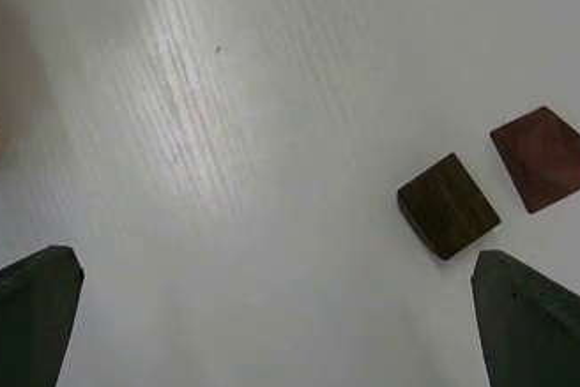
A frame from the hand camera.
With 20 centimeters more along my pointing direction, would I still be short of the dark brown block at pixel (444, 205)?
no
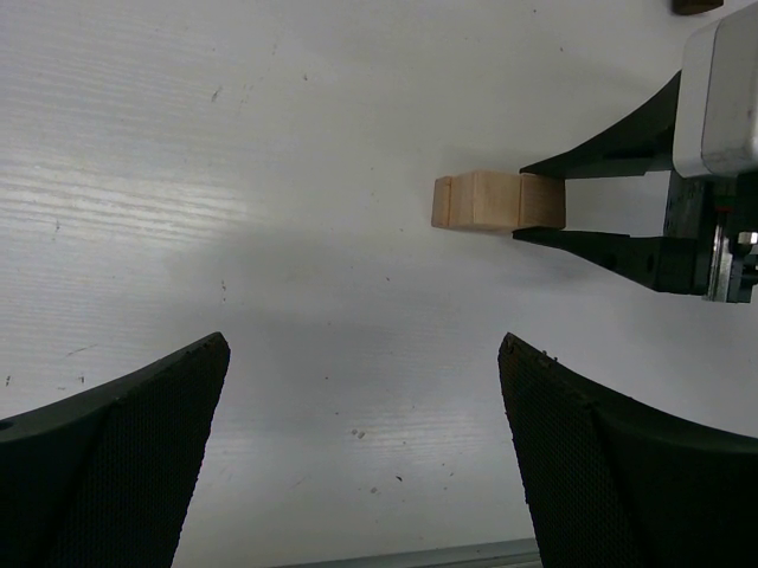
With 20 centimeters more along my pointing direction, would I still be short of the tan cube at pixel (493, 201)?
no
